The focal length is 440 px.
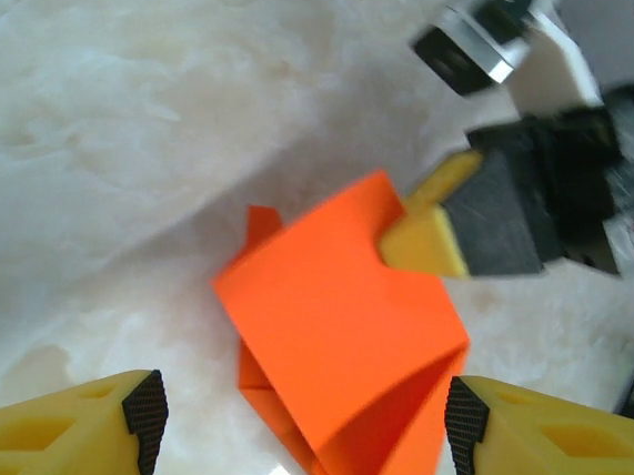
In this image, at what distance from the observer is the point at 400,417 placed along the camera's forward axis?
198 millimetres

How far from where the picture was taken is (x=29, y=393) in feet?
0.564

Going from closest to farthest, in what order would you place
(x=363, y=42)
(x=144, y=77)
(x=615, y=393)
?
(x=144, y=77), (x=363, y=42), (x=615, y=393)

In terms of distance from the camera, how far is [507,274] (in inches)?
7.39

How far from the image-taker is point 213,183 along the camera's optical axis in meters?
0.234

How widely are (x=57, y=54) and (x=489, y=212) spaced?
215 mm

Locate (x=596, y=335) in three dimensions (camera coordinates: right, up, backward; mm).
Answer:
(239, -84, -377)

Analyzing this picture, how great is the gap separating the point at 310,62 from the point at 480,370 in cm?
23.6

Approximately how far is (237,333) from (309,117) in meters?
0.142

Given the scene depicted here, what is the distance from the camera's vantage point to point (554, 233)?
0.628ft

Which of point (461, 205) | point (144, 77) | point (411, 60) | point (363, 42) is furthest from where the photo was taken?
point (411, 60)

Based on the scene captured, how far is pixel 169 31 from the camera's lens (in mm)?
241

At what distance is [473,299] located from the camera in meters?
0.312

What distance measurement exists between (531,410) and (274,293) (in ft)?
0.411

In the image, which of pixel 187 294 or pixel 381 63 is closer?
pixel 187 294

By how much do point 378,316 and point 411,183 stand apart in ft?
0.436

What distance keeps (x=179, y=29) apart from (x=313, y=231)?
148mm

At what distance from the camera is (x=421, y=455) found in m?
0.199

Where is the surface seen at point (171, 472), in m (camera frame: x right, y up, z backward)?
(-0.065, -0.104, -0.191)

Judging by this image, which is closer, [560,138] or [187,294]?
[560,138]

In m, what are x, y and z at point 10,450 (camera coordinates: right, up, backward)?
(-0.047, -0.033, -0.066)

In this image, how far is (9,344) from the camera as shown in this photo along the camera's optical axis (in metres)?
0.172

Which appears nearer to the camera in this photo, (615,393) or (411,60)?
(411,60)
